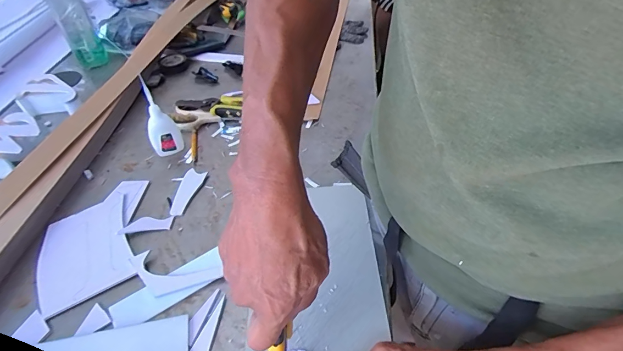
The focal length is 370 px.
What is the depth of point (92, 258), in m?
0.448
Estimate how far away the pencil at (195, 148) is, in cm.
57.7
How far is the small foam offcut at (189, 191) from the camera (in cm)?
50.6
